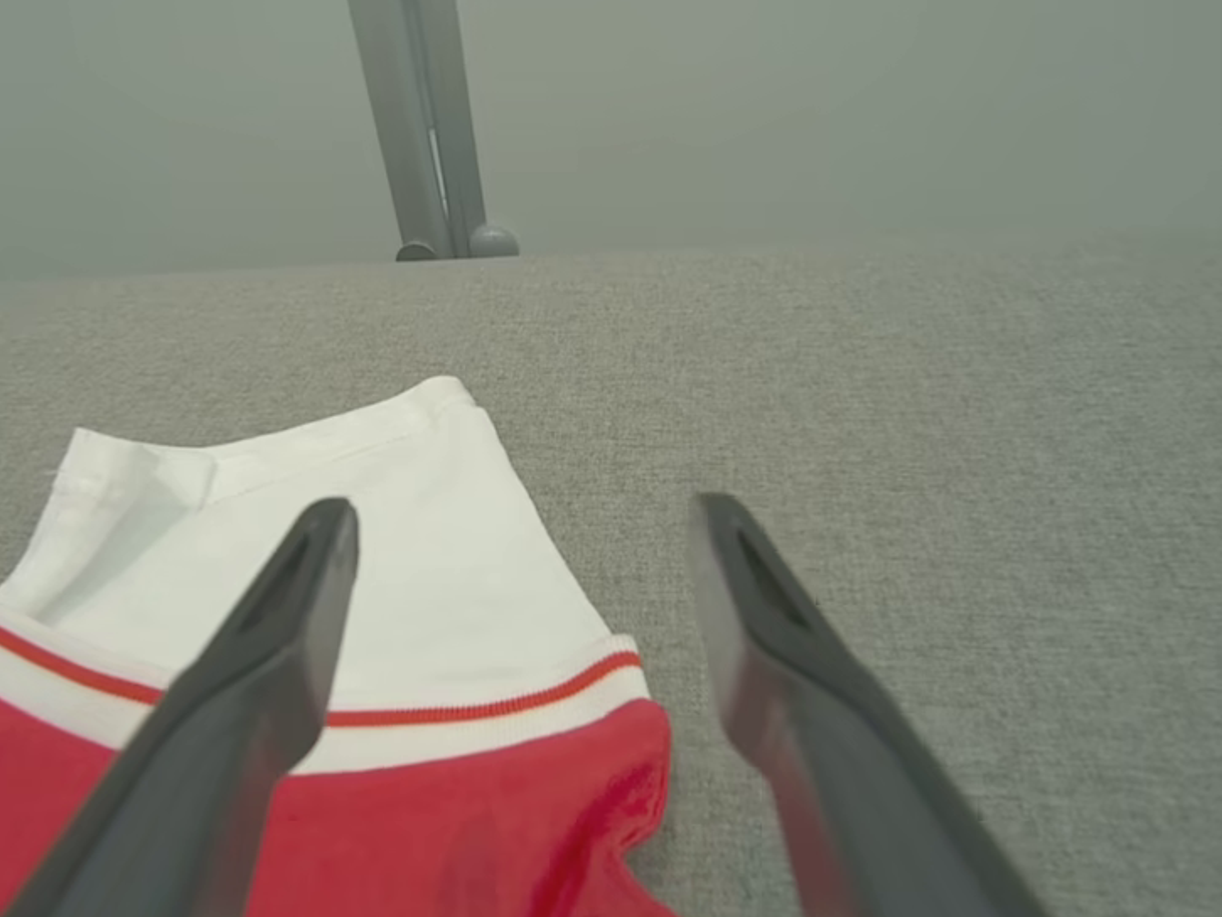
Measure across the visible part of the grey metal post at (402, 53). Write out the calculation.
Actual size ≈ 7.0 cm
Endpoints: (363, 62), (460, 42)
Size in pixels = √((460 − 363)² + (62 − 42)²) = 99 px
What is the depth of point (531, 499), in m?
0.22
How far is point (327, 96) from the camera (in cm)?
59.6
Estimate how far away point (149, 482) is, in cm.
23.0
